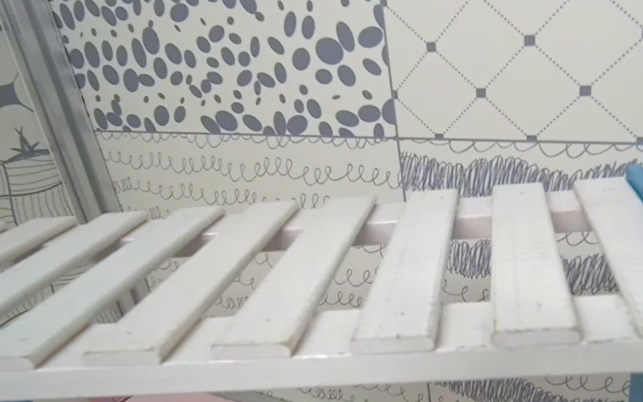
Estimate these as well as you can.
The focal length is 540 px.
Operator: Compare the depth of the spot at pixel (536, 60) and the spot at pixel (602, 189); which is closer to the camera?
Robot: The spot at pixel (602, 189).
Operator: Estimate depth: the spot at pixel (41, 267). Round it.
Robot: 20 cm.
Operator: Please identify which of the spot at pixel (300, 24) and the spot at pixel (50, 87) is nearest the camera.
Robot: The spot at pixel (300, 24).
Operator: What distance separates the spot at pixel (479, 330) from the camera? Round it.
Robot: 12 cm.
Operator: What's the camera depth reading for the spot at pixel (88, 83)? Round it.
Robot: 63 cm.
